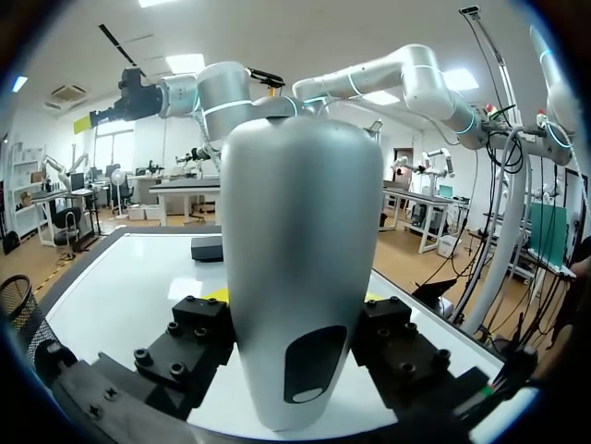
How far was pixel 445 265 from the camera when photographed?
1891mm

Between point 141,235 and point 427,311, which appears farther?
point 141,235

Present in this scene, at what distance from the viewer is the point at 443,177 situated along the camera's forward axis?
2.711m

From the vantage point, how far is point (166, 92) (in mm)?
260

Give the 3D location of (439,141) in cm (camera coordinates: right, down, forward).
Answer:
(409.3, -212.2, 411.2)

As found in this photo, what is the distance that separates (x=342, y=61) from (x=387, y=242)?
279.7 cm

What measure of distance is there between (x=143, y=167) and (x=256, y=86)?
10.875ft

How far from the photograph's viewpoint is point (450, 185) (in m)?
3.950

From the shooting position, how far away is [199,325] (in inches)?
2.66

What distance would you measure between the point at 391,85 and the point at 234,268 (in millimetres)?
575

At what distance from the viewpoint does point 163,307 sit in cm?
19.5

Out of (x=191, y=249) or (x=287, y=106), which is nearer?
(x=191, y=249)

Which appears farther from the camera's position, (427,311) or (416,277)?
(416,277)

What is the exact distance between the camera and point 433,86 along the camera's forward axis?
0.279 metres

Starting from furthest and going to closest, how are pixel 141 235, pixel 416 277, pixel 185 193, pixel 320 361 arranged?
1. pixel 416 277
2. pixel 185 193
3. pixel 141 235
4. pixel 320 361

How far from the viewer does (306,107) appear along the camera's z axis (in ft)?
1.801

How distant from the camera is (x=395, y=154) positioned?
5110mm

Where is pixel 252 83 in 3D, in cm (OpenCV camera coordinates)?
(-78.6, -247.1, 298.6)

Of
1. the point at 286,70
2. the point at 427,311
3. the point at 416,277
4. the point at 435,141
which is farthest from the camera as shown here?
the point at 435,141

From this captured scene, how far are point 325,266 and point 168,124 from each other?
216.93 inches

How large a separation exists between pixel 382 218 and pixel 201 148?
3.108 meters

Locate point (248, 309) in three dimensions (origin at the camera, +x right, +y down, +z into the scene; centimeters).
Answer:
(-1.8, 3.6, 6.8)

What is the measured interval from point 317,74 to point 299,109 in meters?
3.040
